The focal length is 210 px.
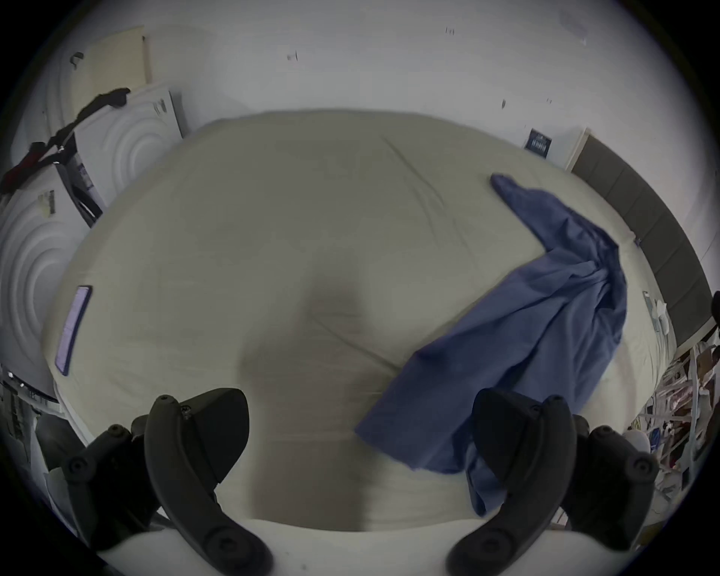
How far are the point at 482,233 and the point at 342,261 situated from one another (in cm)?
15.6

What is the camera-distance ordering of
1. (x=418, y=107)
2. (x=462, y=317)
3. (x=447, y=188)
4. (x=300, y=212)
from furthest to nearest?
(x=418, y=107) > (x=447, y=188) > (x=300, y=212) > (x=462, y=317)

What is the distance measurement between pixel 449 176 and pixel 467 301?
0.654 ft

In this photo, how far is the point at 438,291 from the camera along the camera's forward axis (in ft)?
0.527

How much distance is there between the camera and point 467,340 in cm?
14.1

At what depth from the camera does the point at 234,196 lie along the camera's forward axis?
0.199m

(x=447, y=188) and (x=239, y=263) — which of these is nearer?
(x=239, y=263)

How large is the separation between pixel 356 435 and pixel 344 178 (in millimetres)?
247

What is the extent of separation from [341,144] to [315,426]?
343 mm

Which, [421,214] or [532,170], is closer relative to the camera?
[421,214]

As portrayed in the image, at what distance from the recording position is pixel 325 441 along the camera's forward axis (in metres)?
0.106

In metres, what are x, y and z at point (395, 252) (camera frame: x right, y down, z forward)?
(0.030, -0.030, 0.176)

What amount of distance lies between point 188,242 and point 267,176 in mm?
121

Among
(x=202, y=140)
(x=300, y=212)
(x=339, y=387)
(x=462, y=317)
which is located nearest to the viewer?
(x=339, y=387)

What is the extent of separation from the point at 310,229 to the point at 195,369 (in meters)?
0.147

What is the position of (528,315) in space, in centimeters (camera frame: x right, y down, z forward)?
(15.3, 2.4, 15.5)

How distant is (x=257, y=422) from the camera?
106 millimetres

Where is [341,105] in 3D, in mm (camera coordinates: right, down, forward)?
(-49, -484, 426)

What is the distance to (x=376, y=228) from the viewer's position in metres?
0.188

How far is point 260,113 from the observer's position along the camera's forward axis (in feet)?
1.261

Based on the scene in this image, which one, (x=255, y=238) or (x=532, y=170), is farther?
(x=532, y=170)

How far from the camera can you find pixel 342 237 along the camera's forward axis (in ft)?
0.589

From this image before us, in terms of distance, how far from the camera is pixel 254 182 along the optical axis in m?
0.214
